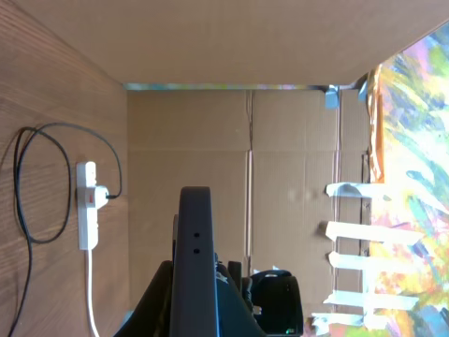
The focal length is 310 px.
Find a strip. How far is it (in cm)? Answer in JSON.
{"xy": [340, 229], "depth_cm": 105.9}
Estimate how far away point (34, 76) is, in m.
0.531
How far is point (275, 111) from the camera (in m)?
1.053
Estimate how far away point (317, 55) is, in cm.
74.4
